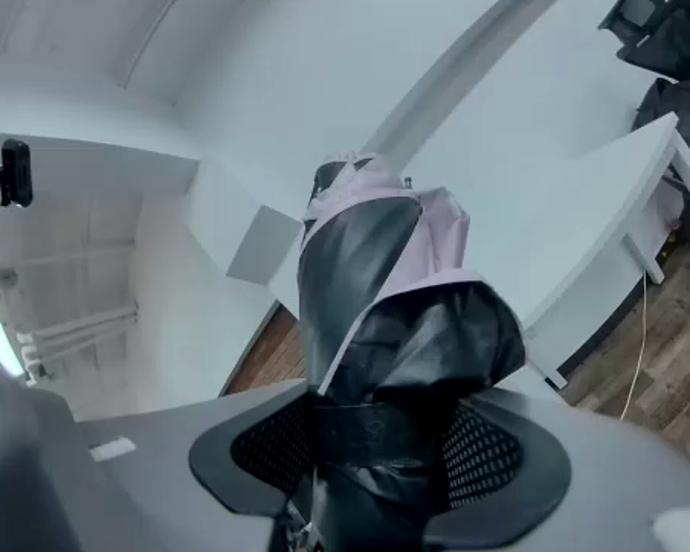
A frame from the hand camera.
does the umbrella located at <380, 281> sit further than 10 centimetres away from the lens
no
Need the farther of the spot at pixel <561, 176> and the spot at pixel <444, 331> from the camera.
the spot at pixel <561, 176>
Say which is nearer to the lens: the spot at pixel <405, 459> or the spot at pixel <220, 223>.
the spot at pixel <405, 459>
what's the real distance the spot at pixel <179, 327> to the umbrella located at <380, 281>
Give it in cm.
approx. 225.3 centimetres
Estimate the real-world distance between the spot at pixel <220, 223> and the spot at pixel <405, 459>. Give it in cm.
approx. 116.9 centimetres
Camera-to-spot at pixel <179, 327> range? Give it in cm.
approx. 176.7 centimetres
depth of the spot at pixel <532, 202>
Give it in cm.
approx. 76.5 centimetres
